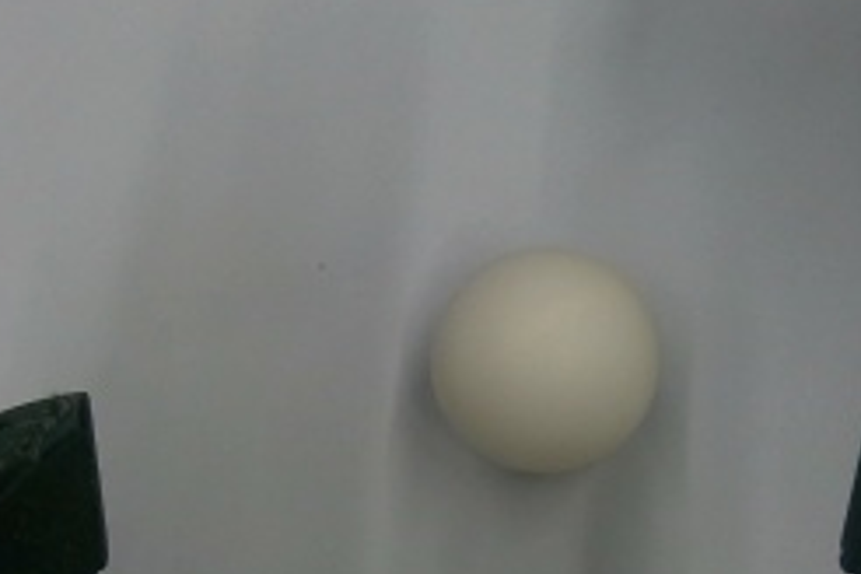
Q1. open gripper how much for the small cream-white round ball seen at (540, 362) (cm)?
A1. roughly 4.0 cm

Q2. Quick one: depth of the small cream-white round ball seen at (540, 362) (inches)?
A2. Roughly 4.9 in from the viewpoint.

